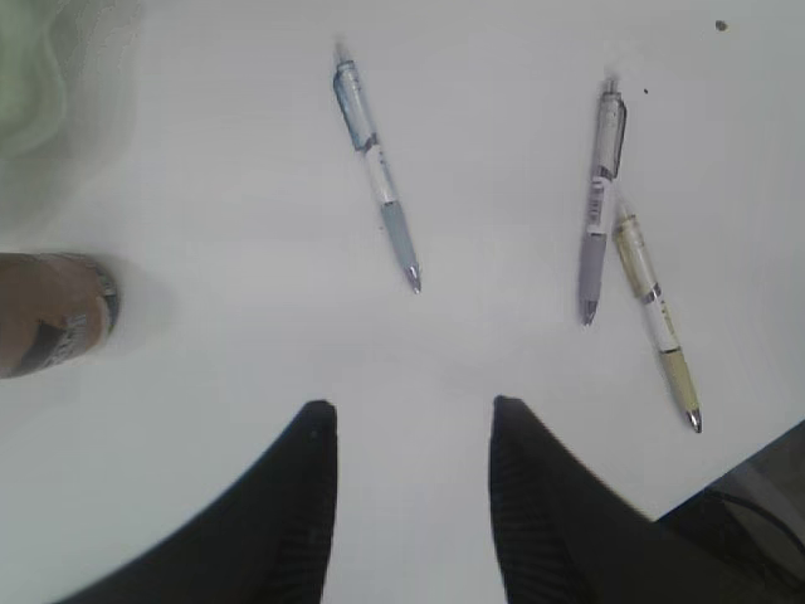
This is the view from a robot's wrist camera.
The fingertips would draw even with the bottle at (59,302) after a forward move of 16cm.
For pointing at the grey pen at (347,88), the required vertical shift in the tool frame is up.
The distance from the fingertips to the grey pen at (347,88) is 27cm.
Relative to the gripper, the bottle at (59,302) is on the left.
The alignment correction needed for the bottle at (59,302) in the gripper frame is 16cm to the left and 4cm down.
